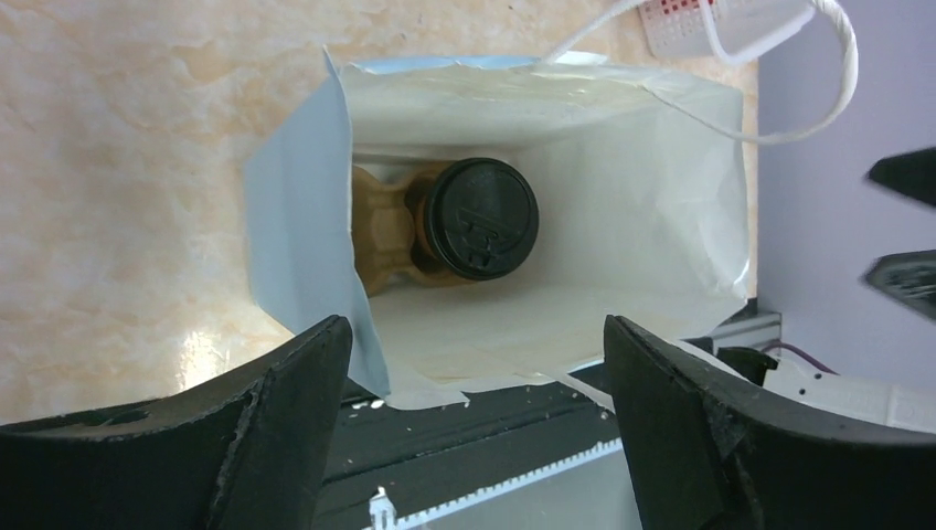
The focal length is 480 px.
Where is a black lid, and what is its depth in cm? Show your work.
Position in the image: (482, 212)
Endpoints: (481, 158), (481, 279)
Size in pixels = 279 − 158 = 121 px
Real size ≈ 8.6 cm
Depth = focal length × real size / size in pixels = 480 × 8.6 / 121 = 34.1 cm
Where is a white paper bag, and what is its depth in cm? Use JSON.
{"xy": [631, 171], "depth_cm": 31.8}
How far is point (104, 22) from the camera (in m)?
0.314
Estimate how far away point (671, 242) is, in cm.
29.9
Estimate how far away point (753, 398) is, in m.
0.083
